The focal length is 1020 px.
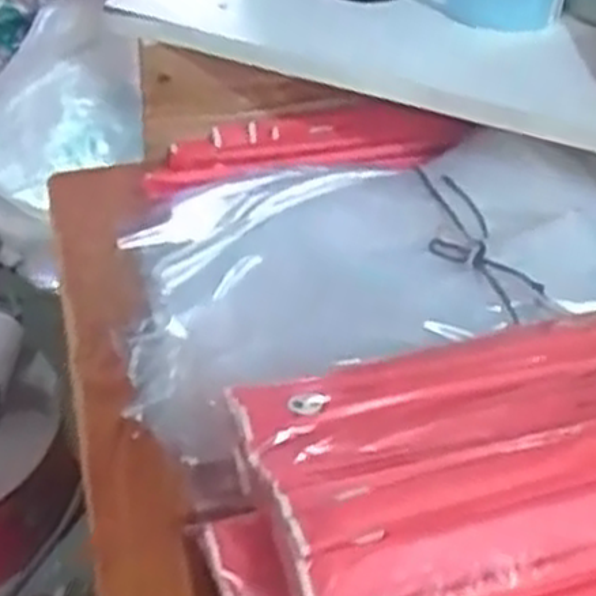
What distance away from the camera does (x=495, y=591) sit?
0.471 m

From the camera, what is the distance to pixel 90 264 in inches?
26.71

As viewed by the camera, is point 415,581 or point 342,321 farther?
point 342,321

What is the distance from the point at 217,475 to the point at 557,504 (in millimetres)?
188

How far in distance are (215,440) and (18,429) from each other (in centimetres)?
57.4

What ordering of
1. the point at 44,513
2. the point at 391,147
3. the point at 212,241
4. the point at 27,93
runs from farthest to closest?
the point at 27,93, the point at 44,513, the point at 391,147, the point at 212,241

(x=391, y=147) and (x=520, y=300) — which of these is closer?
(x=520, y=300)

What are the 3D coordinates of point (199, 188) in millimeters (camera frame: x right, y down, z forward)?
(-68, -76, 705)

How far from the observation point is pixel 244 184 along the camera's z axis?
0.700 metres

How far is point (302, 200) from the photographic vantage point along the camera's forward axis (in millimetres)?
686

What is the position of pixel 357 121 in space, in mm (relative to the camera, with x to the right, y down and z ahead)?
(46, -136, 776)

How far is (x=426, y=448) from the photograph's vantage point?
0.508 m

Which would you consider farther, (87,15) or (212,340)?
(87,15)

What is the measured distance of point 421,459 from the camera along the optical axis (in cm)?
50.3

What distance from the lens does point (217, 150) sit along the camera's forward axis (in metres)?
0.757

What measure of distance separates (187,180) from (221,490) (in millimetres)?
239

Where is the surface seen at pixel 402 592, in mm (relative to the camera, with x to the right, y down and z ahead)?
(46, 128, 458)

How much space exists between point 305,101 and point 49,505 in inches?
18.25

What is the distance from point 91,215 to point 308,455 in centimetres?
27.4

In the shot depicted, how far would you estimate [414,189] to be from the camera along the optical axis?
2.253 ft

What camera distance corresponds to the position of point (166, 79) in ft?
2.398

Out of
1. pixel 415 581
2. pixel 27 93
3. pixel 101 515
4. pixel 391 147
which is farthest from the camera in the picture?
pixel 27 93

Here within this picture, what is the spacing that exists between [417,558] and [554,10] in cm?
42.2
